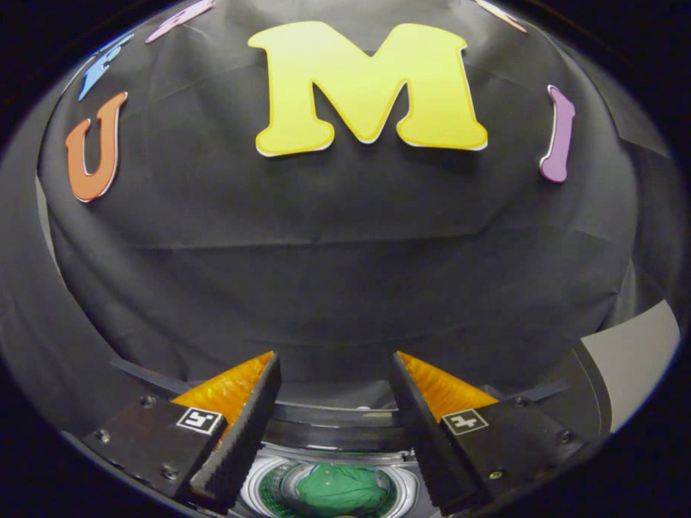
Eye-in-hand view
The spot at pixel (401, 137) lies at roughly 309 millimetres from the camera.
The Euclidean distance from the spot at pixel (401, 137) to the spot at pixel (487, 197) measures 199 millimetres.
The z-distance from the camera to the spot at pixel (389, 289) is 473 millimetres.
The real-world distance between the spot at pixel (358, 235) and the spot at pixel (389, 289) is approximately 149 millimetres.
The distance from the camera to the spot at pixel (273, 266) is 437 millimetres.
